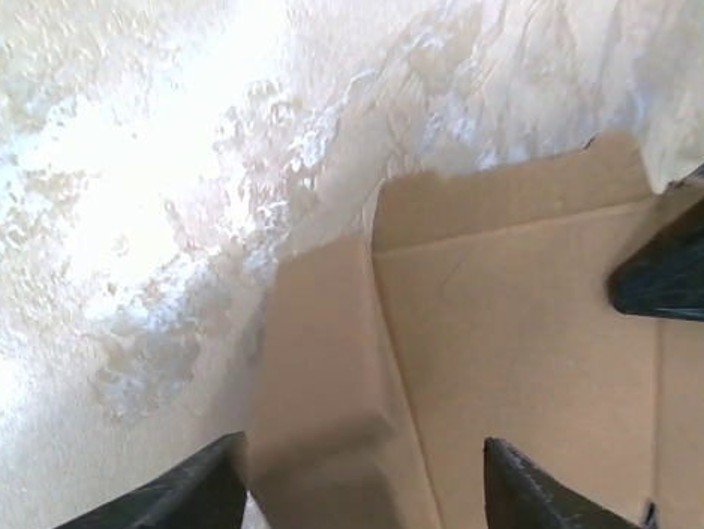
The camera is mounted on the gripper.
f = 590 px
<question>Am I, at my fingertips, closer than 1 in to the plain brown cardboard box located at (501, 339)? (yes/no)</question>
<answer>no</answer>
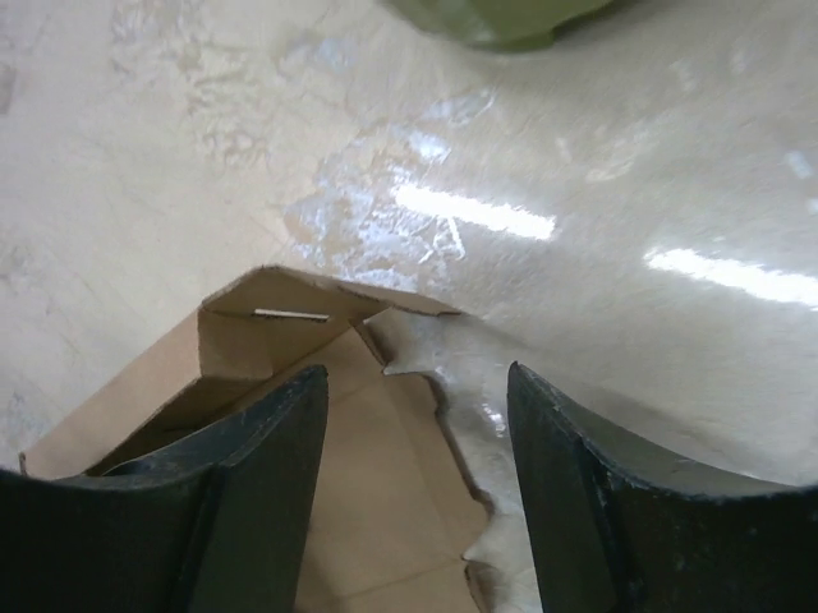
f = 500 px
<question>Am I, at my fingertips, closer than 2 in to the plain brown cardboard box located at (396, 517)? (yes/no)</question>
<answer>no</answer>
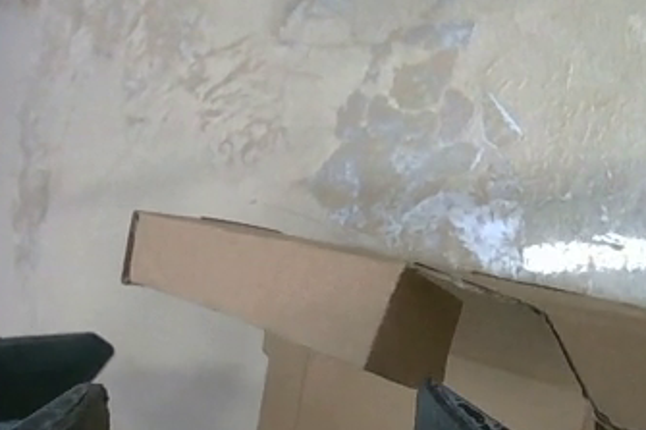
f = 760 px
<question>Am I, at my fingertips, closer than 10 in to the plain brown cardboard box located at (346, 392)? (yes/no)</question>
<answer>yes</answer>
